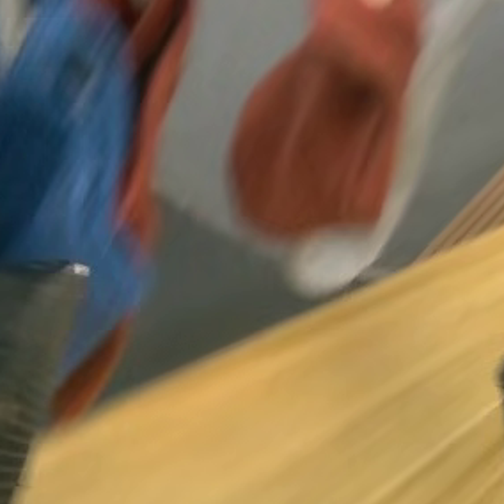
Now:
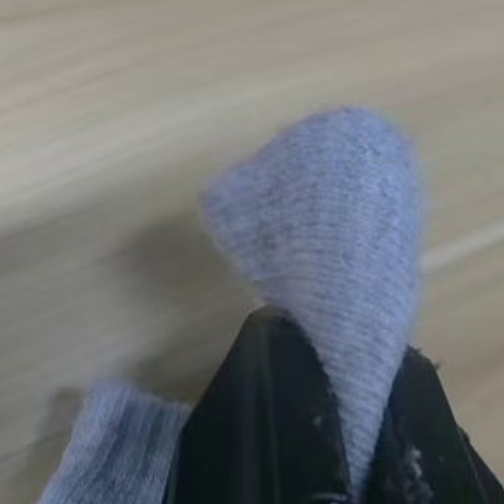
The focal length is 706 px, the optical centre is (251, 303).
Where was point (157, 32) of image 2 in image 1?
out of view
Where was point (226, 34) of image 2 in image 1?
out of view
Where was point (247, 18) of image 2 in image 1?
out of view
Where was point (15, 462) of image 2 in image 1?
out of view
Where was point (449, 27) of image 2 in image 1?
out of view
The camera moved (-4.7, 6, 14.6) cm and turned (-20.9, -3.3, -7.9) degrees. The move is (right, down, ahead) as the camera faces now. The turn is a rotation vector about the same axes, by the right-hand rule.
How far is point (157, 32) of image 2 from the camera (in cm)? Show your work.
Match in image 1: out of view, so can't triangulate
Depth by eye ≈ 14.6 cm
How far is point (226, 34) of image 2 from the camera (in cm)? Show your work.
Match in image 1: out of view, so can't triangulate
Depth by eye ≈ 15.1 cm
